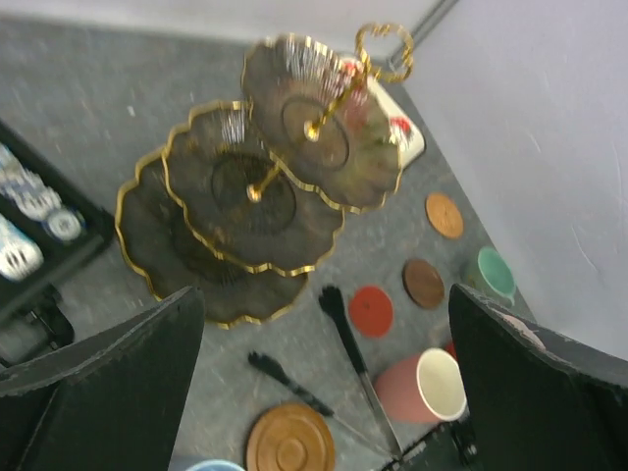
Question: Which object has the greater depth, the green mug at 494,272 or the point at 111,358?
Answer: the green mug at 494,272

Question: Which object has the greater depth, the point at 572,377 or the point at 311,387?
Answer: the point at 311,387

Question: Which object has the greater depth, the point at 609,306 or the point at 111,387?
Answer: the point at 609,306

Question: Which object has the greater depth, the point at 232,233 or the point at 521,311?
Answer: the point at 521,311

